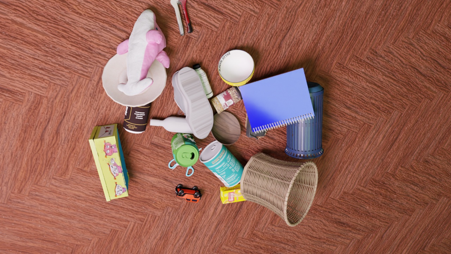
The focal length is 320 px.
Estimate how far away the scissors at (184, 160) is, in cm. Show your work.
Edges: (197, 149), (185, 175)
Actual span across the view ≈ 10.3 cm
Apparent span = √((197 - 185)² + (175 - 149)²) = 29 px
Distance = focal length × actual span / apparent span = 320 × 10.3 / 29 = 113.7 cm
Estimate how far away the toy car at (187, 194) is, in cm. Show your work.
Edges: (175, 191), (202, 195)
Actual span across the view ≈ 10.0 cm
Apparent span = √((202 - 175)² + (195 - 191)²) = 27 px
Distance = focal length × actual span / apparent span = 320 × 10.0 / 27 = 118.5 cm
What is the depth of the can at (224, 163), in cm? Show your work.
Edges: (205, 147), (239, 182)
Actual span across the view ≈ 17.6 cm
Apparent span = √((239 - 205)² + (182 - 147)²) = 49 px
Distance = focal length × actual span / apparent span = 320 × 17.6 / 49 = 114.9 cm
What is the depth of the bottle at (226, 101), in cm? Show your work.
Edges: (214, 106), (239, 91)
Actual span across the view ≈ 10.2 cm
Apparent span = √((239 - 214)² + (106 - 91)²) = 29 px
Distance = focal length × actual span / apparent span = 320 × 10.2 / 29 = 112.6 cm
